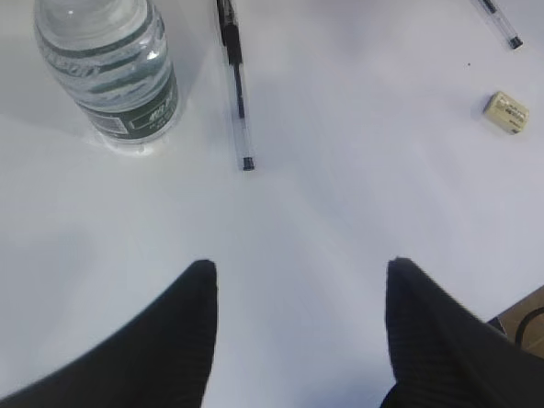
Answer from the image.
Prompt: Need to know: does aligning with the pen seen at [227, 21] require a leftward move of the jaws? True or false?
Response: True.

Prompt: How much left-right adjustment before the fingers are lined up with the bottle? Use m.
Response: Left by 0.083 m.

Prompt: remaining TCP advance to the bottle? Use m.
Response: 0.095 m.

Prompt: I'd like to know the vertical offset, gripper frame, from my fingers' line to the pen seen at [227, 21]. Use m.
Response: Up by 0.056 m.

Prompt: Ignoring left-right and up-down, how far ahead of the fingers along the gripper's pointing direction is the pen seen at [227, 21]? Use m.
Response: 0.264 m.

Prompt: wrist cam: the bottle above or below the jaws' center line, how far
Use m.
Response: Up by 0.062 m.

